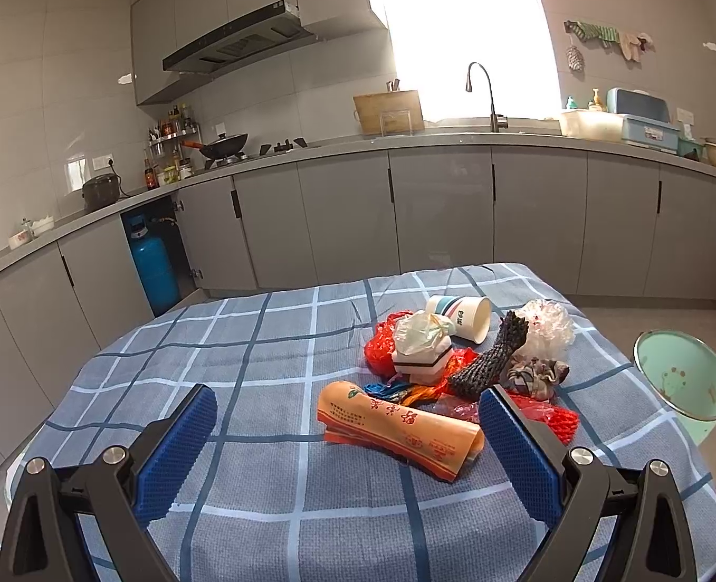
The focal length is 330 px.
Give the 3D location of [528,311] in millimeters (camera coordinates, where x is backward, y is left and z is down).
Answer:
(-366, -213, 24)

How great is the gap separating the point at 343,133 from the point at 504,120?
3.085ft

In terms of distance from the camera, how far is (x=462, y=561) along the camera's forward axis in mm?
180

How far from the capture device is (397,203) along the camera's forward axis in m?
1.360

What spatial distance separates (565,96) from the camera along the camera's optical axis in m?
1.303

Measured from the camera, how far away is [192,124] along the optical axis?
1983 mm

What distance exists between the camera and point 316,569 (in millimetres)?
189

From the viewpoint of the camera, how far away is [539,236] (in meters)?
1.223

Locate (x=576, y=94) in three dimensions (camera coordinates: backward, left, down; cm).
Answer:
(-126.9, -123.9, -110.9)

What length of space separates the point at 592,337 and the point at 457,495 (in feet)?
1.090

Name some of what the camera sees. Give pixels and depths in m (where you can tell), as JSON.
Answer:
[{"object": "black foam net", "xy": [488, 362]}, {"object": "blue checked tablecloth", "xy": [261, 352], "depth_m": 0.501}, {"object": "orange paper wrapper", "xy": [399, 428], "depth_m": 0.274}, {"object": "plastic bag", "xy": [418, 333], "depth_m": 0.331}, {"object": "tipped paper cup", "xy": [462, 312], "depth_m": 0.436}, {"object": "crumpled clear bag", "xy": [544, 325]}]

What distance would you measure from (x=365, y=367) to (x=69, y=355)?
141.7 cm

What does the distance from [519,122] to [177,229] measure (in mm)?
2143

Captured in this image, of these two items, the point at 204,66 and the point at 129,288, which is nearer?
the point at 129,288

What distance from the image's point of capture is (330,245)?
1.545m

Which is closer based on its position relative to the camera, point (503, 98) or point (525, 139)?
point (525, 139)

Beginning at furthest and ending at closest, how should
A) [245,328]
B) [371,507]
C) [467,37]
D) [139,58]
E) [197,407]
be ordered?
1. [139,58]
2. [467,37]
3. [245,328]
4. [371,507]
5. [197,407]

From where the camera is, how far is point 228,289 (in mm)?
1871
